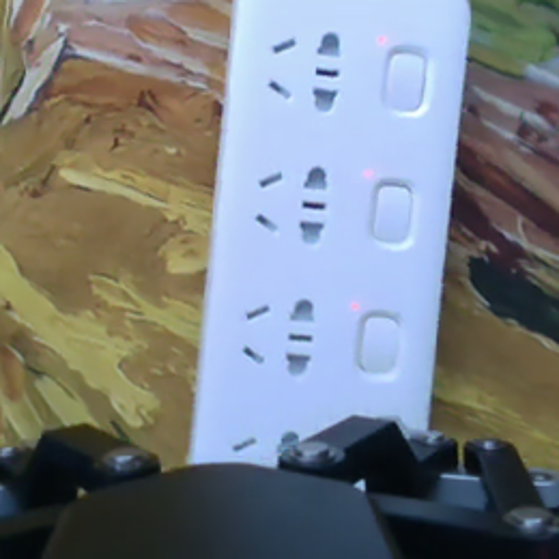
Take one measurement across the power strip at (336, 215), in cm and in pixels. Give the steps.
Actual span ≈ 7.2 cm
Opposite edges: (216, 203), (445, 226)
Apparent span = √((445 − 216)² + (226 − 203)²) = 230 px
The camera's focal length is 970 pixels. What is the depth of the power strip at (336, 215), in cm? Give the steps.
Depth = focal length × actual span ÷ apparent span = 970 × 7.2 ÷ 230 = 30.4 cm
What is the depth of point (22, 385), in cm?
32.6
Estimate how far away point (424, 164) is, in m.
0.302
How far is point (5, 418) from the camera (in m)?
0.326
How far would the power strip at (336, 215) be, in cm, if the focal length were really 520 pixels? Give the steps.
Depth = focal length × actual span ÷ apparent span = 520 × 7.2 ÷ 230 = 16.3 cm
